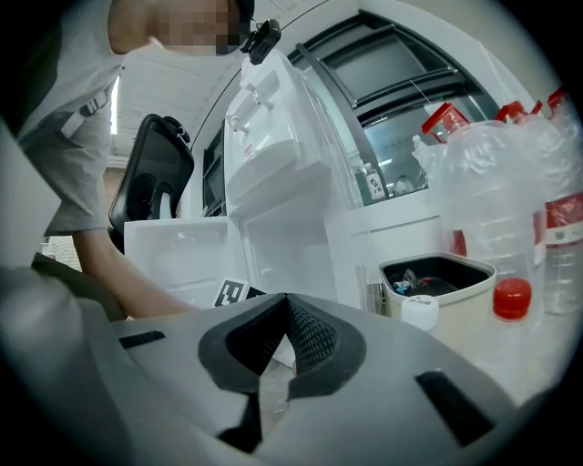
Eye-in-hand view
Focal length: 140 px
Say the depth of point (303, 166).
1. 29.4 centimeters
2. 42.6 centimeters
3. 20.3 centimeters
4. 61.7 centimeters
3
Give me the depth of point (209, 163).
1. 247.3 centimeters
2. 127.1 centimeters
1
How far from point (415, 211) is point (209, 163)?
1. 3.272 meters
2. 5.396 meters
1
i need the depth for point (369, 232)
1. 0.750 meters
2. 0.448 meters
2
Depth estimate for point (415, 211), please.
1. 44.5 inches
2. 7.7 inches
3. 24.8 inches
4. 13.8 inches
4
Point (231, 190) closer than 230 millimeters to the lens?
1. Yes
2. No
2
